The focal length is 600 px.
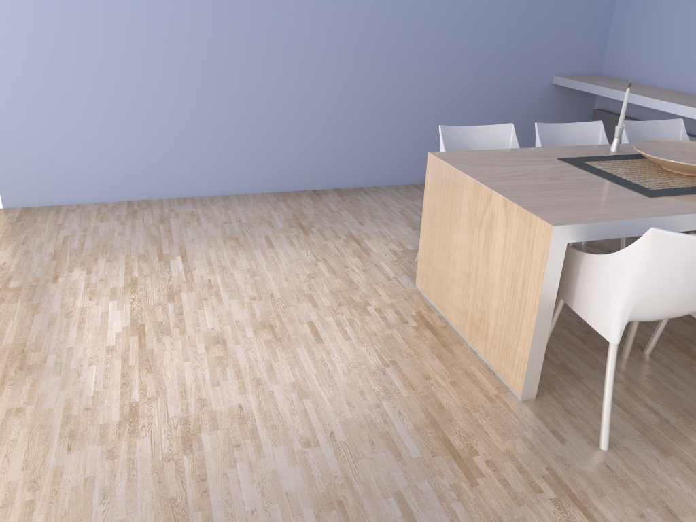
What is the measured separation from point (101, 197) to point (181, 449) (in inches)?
105

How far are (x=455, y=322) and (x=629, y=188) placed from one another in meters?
0.93

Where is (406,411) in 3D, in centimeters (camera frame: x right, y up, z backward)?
(21, -56, -223)

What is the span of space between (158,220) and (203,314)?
4.32ft

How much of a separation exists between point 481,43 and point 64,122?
3.01 metres

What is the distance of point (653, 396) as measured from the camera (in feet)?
7.78

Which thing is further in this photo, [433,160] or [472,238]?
[433,160]

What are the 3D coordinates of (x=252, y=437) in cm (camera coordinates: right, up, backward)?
(-33, -61, -207)

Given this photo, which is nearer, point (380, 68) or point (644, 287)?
point (644, 287)

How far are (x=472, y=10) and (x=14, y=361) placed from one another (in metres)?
3.76

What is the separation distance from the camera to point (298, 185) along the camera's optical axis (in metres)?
4.56

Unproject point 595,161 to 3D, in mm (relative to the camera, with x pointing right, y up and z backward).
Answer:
(1161, 468, -2832)

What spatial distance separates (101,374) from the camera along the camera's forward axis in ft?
7.76

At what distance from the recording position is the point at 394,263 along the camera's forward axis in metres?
3.43

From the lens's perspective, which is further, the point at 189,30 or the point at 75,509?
the point at 189,30

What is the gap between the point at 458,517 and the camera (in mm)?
1787

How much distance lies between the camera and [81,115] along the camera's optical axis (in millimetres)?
3914

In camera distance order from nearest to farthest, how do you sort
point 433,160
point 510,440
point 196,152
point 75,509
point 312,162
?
point 75,509
point 510,440
point 433,160
point 196,152
point 312,162

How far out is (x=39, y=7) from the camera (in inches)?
142

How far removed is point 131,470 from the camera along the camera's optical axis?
6.26 feet

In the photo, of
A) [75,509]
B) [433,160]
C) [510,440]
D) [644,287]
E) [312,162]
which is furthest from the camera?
[312,162]

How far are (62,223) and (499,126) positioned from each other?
8.92 ft

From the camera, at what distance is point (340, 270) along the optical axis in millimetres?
3321
